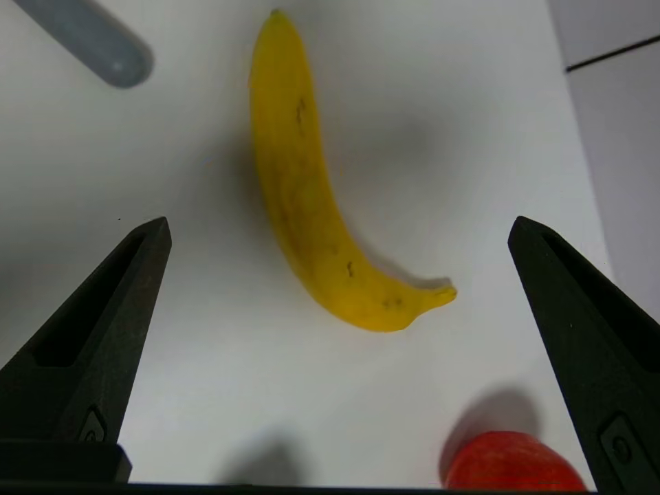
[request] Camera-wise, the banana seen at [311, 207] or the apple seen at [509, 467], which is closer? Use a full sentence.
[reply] Between the banana seen at [311, 207] and the apple seen at [509, 467], the one that comes first in depth is the banana.
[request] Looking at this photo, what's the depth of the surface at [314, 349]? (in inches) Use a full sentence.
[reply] Measured from the camera, the surface at [314, 349] is 11.4 in away.
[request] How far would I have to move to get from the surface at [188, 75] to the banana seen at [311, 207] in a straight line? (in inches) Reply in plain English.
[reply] Straight-line distance, the surface at [188, 75] to the banana seen at [311, 207]: 4.0 in.
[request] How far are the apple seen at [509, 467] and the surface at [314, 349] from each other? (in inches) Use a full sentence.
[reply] The distance from the apple seen at [509, 467] to the surface at [314, 349] is 5.6 in.
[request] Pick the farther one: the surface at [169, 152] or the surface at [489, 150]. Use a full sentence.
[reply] Comparing the surface at [169, 152] with the surface at [489, 150], the object at greater depth is the surface at [489, 150].
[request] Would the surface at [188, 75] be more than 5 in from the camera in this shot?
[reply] yes
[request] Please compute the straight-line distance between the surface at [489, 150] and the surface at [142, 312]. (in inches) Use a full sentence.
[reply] In the real scene, the surface at [489, 150] and the surface at [142, 312] are separated by 11.6 in, point to point.
